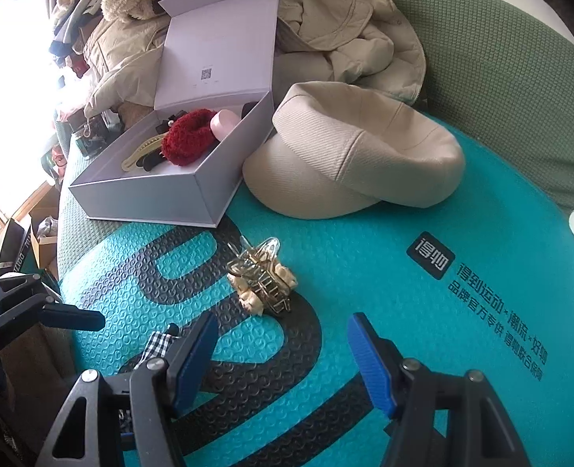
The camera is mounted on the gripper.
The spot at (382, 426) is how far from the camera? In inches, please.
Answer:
4.0 inches
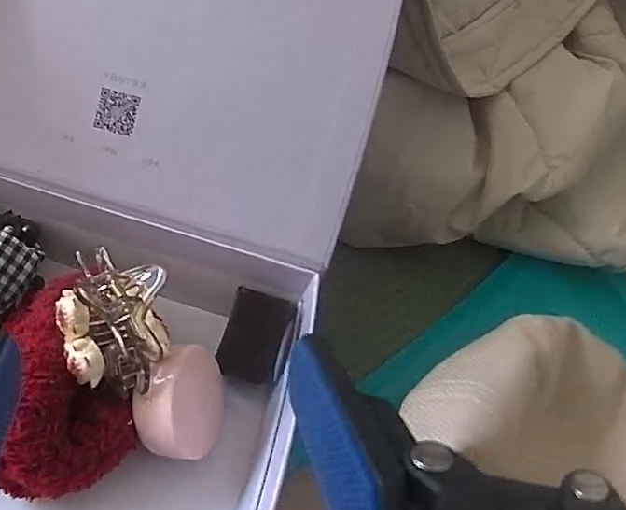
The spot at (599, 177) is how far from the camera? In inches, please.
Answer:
14.5 inches
